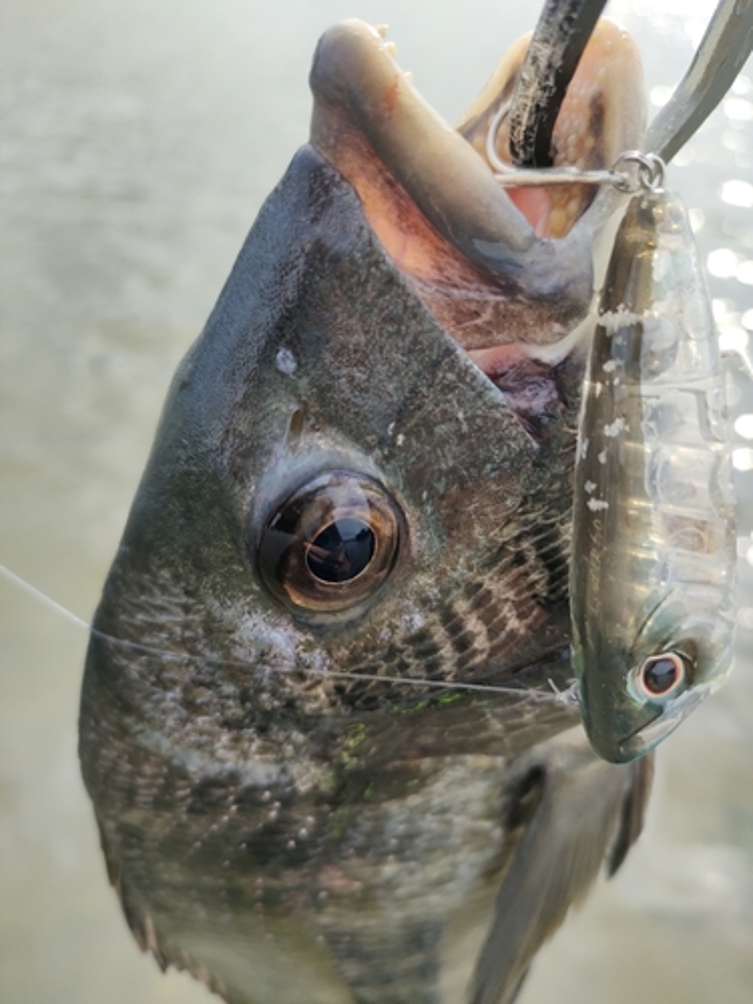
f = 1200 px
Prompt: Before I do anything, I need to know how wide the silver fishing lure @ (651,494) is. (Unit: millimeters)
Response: Around 19 millimeters across.

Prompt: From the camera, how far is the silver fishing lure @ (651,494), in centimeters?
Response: Approximately 14.3 centimeters.

